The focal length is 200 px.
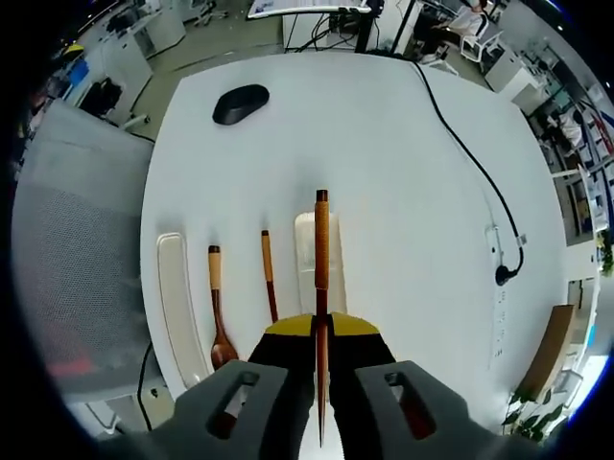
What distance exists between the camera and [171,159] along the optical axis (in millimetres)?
270

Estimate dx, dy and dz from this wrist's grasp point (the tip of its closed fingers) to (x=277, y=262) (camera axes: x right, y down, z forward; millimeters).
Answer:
(-59, -9, 116)

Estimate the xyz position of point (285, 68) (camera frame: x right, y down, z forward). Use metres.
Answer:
(-0.064, -0.326, 0.328)

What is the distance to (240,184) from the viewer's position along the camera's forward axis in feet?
0.867

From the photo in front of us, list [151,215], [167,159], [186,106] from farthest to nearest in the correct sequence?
1. [186,106]
2. [167,159]
3. [151,215]

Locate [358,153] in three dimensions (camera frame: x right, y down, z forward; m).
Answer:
(0.062, -0.105, 0.283)

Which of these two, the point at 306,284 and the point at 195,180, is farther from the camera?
the point at 195,180

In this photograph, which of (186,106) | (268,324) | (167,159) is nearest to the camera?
(268,324)

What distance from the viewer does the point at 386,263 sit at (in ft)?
0.819

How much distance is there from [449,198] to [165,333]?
0.494 metres

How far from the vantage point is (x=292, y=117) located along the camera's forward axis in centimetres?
29.4

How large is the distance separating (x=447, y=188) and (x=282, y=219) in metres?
0.266

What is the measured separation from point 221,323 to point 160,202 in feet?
0.683

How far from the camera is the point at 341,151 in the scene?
0.927 ft

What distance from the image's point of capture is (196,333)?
0.213 metres

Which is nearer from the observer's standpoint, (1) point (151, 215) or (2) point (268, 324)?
(2) point (268, 324)

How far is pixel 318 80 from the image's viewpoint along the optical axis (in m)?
0.320

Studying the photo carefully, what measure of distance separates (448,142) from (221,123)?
411mm

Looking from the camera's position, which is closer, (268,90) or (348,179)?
(348,179)

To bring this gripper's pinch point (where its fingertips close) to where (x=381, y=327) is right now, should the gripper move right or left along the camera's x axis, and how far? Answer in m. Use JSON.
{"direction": "right", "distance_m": 0.074}

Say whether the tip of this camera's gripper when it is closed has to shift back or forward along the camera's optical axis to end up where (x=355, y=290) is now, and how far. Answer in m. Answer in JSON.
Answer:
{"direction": "forward", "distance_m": 0.112}

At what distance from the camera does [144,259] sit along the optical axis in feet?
0.756

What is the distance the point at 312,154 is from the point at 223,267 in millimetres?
198

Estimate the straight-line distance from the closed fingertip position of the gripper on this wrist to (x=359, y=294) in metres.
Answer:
0.124

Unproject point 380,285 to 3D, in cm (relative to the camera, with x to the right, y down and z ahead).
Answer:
(8.2, 7.8, 24.3)

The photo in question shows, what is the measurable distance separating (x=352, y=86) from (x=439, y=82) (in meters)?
0.274

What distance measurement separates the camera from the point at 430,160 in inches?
11.42
